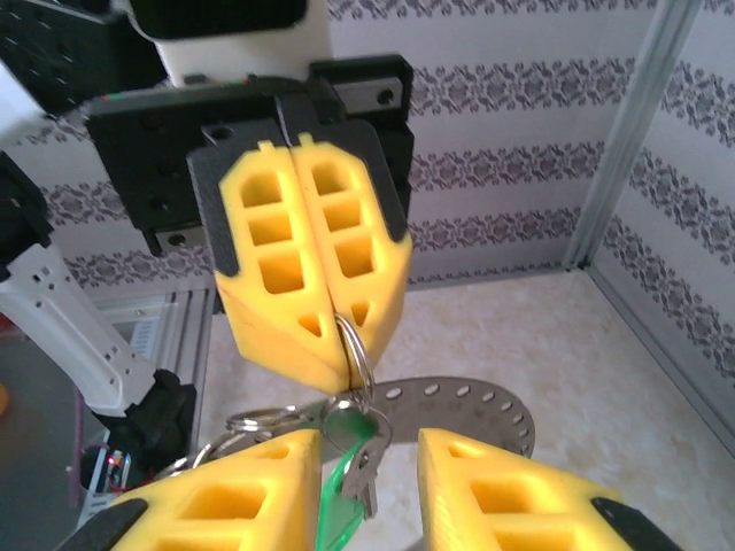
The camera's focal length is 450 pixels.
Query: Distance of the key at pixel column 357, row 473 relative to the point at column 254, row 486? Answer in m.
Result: ~0.044 m
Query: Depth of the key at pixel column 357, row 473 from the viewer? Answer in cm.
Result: ~11.0 cm
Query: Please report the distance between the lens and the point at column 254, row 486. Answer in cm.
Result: ~7.1 cm
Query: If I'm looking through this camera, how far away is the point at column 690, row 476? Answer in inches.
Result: ~22.6 in
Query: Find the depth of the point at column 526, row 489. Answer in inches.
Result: ~2.8 in
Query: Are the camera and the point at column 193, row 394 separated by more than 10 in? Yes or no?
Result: yes
